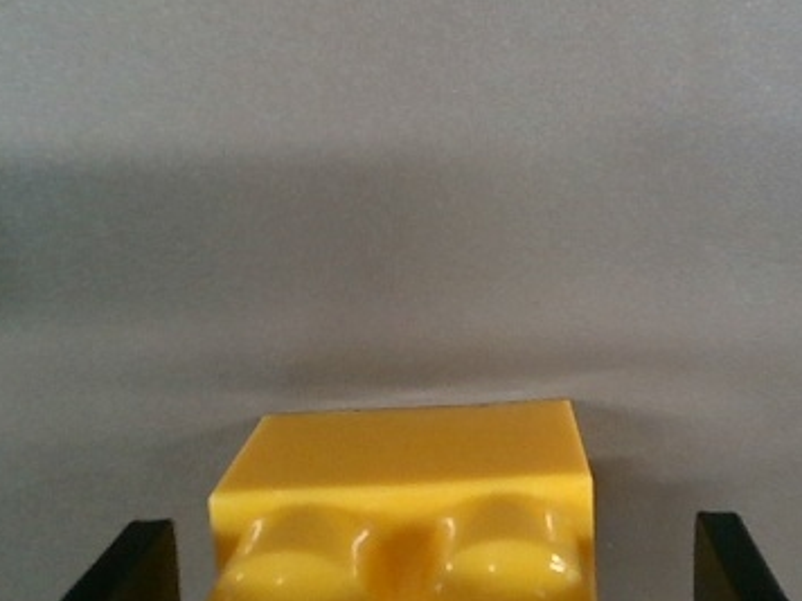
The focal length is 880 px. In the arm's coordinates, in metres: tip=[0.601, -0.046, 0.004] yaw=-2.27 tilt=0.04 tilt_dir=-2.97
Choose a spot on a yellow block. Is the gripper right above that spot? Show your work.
Yellow block: pixel (404, 581)
Where the gripper would land: (441, 533)
Gap right in the picture ~ -0.005 m
Gap up in the picture ~ 0.005 m (measured parallel to the ground, though from here the point appears below the landing spot)
Picture right, in the arm's axes = (cos(yaw), sin(yaw)) = (cos(-2.27), sin(-2.27)) = (-0.644, -0.765)
Picture up, in the arm's axes = (-sin(yaw), cos(yaw)) = (0.765, -0.644)
Move = gap right * picture right + gap up * picture up = -0.005 * (-0.644, -0.765) + 0.005 * (0.765, -0.644) = (0.007, 0.001) m
Goal = tip + move = (0.601, -0.046) + (0.007, 0.001) = (0.608, -0.045) m
Distance to move = sqrt(0.007**2 + 0.001**2) = 0.007 m
Lined up (within 0.02 m)? 0.007 < 0.02, so yes
